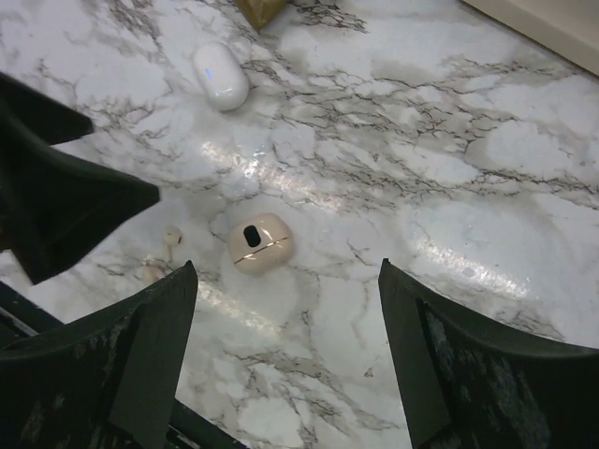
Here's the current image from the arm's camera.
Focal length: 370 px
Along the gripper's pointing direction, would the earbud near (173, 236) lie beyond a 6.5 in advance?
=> no
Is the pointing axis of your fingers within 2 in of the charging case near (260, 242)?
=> no
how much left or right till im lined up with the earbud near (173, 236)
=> left 4.4 in
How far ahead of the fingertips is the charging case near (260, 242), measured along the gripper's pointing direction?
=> approx. 4.2 in
